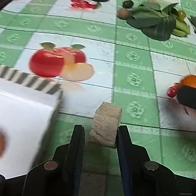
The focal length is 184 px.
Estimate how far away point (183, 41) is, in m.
0.337
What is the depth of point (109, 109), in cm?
12.0
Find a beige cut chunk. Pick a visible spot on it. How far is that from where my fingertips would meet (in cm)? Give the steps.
Where the fingertips would meet: at (99, 135), depth ≈ 13.1 cm
Beige cut chunk: at (105, 124), depth ≈ 11.2 cm
Forward = object depth - fingertip depth = 11.2 - 13.1 = -1.9 cm
Right of the fingertips ≈ 0.4 cm
Down from the fingertips ≈ -1.2 cm
Total distance = sqrt(forward^2 + right^2 + down^2) = sqrt((-1.9)^2 + 0.4^2 + (-1.2)^2) = 2.3 cm
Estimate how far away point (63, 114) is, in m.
0.196
